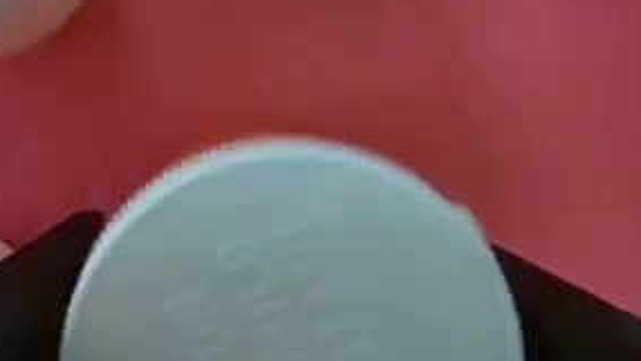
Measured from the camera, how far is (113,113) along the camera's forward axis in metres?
0.130

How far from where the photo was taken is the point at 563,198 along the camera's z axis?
0.484 ft

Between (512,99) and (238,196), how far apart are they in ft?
0.285

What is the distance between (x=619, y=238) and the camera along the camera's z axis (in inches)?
5.93

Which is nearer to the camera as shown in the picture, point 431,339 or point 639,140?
point 431,339

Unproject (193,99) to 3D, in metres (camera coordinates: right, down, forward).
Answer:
(-0.024, -0.015, 0.132)

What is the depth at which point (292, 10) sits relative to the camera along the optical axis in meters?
0.133

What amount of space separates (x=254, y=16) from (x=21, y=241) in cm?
6.0

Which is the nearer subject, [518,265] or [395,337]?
[395,337]

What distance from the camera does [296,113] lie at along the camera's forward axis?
0.136m

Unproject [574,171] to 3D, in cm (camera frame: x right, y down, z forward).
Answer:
(4.8, -0.2, 14.7)

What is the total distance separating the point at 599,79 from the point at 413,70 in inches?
1.40

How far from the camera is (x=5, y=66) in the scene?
125mm

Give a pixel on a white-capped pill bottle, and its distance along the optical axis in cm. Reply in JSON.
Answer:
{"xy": [290, 337], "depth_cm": 7.3}

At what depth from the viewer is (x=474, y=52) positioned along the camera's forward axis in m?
0.140

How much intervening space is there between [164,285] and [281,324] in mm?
12

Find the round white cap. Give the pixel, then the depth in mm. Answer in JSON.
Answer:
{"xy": [158, 236], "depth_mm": 69}

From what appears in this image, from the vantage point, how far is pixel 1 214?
0.129 metres

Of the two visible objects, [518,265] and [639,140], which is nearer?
[518,265]
